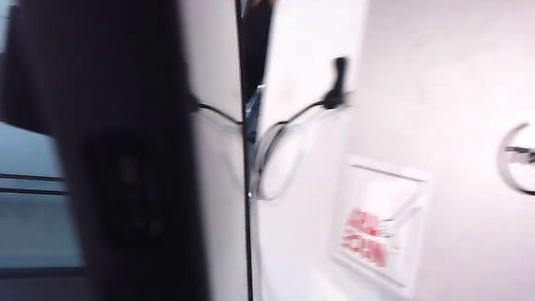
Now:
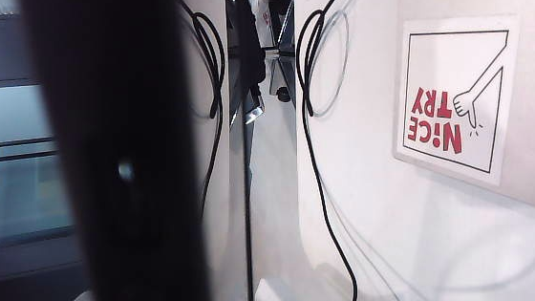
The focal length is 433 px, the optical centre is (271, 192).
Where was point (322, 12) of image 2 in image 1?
[284, 124]
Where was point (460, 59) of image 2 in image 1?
[389, 193]
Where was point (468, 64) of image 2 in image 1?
[394, 198]
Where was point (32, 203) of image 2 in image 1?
out of view
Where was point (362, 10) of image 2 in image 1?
[317, 131]
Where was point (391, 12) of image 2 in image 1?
[340, 140]
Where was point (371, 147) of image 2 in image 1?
[309, 245]
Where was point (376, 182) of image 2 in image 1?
[310, 276]
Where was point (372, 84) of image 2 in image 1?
[317, 192]
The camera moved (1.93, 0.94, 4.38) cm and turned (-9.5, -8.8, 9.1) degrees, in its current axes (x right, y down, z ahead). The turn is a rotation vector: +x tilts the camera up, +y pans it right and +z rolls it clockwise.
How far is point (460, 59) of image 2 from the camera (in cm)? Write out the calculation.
Match in image 1: (389, 193)
Lens distortion: small
Without the rotation = (389, 193) rotated by (9.5, 8.8, -9.1) degrees = (459, 93)
Disparity in y = 93 − 59 = 34 px
Pixels from centre = 93 − 192 = -99 px
Depth = (focal length × move down − pixels from centre × move ahead) / disparity = (433 × 0.94 − (-99) × 4.38) / 34 = (407.02 − (-433.62)) / 34 = 840.64 / 34 = 24.7 cm
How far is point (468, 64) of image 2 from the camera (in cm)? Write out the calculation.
Match in image 1: (394, 198)
Lens distortion: small
Without the rotation = (394, 198) rotated by (9.5, 8.8, -9.1) degrees = (466, 97)
Disparity in y = 97 − 64 = 33 px
Pixels from centre = 97 − 192 = -95 px
Depth = (focal length × move down − pixels from centre × move ahead) / disparity = (433 × 0.94 − (-95) × 4.38) / 33 = (407.02 − (-416.1)) / 33 = 823.12 / 33 = 24.9 cm
